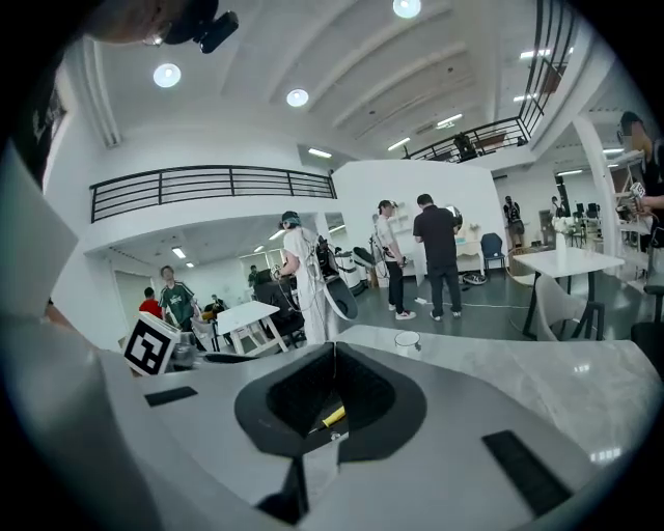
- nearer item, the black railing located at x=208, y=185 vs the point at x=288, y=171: the black railing located at x=208, y=185
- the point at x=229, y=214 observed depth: 4.07 metres
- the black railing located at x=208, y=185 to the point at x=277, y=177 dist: 2.54 metres
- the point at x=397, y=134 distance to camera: 8.64 metres
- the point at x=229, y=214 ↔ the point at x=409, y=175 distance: 5.93 metres
